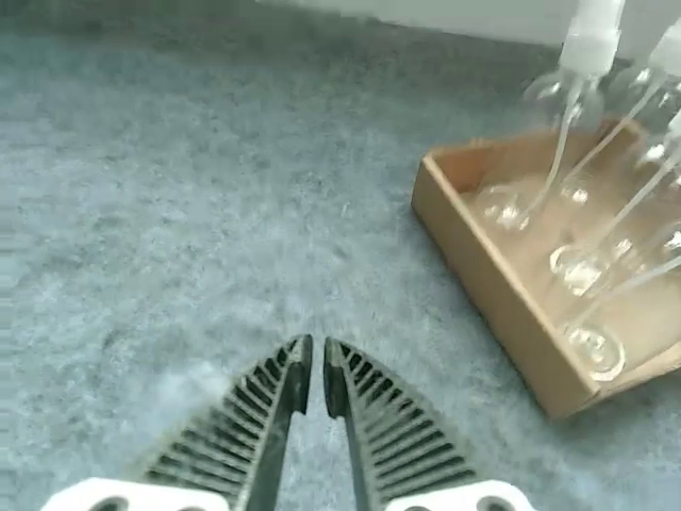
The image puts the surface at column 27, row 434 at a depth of 20 cm.
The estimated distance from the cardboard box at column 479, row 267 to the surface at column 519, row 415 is 7 cm.
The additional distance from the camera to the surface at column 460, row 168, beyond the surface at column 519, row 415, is 7 cm.
